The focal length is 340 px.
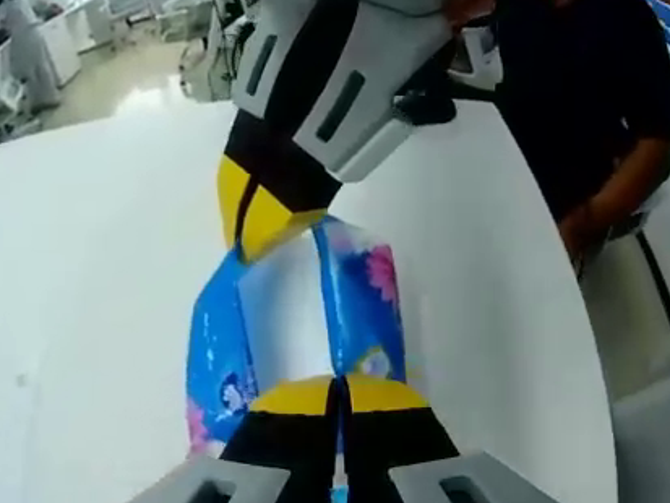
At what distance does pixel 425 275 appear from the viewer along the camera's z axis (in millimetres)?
313

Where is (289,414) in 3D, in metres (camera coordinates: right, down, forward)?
(-0.012, 0.042, 0.081)

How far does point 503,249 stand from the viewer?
32.6cm

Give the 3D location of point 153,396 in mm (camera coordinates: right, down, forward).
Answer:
(-156, 129, 248)

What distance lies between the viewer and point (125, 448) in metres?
0.218

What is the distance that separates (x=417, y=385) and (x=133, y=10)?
4.491 metres

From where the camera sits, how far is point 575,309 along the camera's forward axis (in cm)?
28.1

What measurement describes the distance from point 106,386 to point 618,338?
5.270ft

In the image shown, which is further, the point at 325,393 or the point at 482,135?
the point at 482,135

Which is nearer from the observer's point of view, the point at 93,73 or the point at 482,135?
the point at 482,135

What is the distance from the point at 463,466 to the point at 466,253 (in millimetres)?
288

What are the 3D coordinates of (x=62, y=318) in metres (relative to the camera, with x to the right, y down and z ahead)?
(-0.299, 0.082, 0.284)

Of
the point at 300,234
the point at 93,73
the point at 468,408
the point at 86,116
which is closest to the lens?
the point at 300,234

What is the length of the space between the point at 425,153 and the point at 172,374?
0.378 meters

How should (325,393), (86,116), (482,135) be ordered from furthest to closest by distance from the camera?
(86,116) → (482,135) → (325,393)

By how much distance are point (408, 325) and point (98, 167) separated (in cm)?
48.9

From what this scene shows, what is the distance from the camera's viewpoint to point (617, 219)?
0.465 meters

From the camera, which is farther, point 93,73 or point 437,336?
point 93,73

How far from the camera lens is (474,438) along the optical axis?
225mm

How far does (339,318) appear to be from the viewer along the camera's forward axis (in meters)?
0.129

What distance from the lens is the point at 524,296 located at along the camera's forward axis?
294 mm

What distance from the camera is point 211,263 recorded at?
12.86 inches

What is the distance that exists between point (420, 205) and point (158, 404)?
328 millimetres
